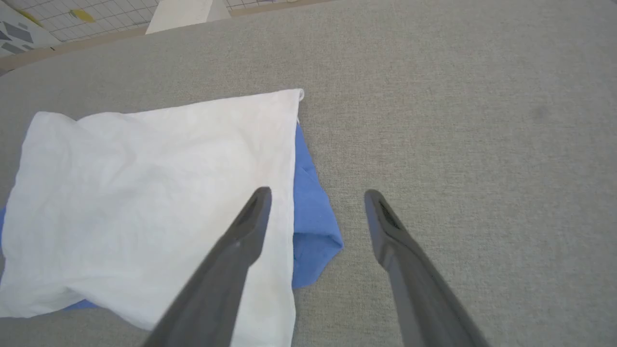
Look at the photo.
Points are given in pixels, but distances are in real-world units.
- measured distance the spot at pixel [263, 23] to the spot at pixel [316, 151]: 20.6 cm
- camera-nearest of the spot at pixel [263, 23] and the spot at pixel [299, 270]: the spot at pixel [299, 270]
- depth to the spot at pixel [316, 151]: 21.1 cm
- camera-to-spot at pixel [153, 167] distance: 21.6 cm
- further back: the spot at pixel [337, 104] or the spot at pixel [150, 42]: the spot at pixel [150, 42]
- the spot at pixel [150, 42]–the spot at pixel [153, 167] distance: 23.4 cm
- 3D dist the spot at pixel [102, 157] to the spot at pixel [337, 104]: 23.7 cm
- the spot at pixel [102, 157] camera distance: 22.9 cm
